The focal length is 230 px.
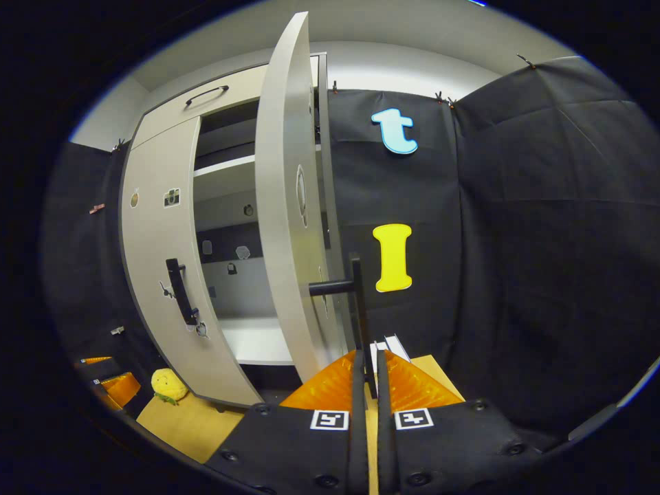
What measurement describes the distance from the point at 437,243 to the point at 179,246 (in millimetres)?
964

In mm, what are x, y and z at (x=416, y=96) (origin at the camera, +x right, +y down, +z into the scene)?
(406, -909, 830)

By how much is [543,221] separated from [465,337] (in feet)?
2.587

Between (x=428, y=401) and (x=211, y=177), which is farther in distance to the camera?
(x=211, y=177)

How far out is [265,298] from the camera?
2.277ft

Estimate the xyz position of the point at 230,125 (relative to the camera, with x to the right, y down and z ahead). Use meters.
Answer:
(-0.275, -0.355, 0.449)

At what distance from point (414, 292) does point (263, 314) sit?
68.1cm

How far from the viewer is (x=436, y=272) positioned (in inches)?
36.91

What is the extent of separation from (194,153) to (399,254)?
2.848 feet

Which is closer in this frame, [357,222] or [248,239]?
[248,239]

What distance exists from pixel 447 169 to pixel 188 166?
998mm

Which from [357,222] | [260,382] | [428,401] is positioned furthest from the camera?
[357,222]

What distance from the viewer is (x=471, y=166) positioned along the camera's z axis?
767 millimetres

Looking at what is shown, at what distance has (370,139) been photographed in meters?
0.861

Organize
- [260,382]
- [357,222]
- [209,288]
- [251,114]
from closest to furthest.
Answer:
[251,114]
[260,382]
[209,288]
[357,222]

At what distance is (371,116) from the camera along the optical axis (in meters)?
0.849

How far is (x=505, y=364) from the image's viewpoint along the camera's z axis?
627 mm

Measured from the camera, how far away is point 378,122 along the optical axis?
2.781 ft

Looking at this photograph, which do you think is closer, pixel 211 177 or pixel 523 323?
pixel 211 177

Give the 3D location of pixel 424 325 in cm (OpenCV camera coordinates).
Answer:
(47.2, 45.8, 98.7)

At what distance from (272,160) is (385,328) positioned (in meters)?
1.071

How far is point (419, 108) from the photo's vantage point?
2.739 feet

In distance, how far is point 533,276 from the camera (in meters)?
0.526
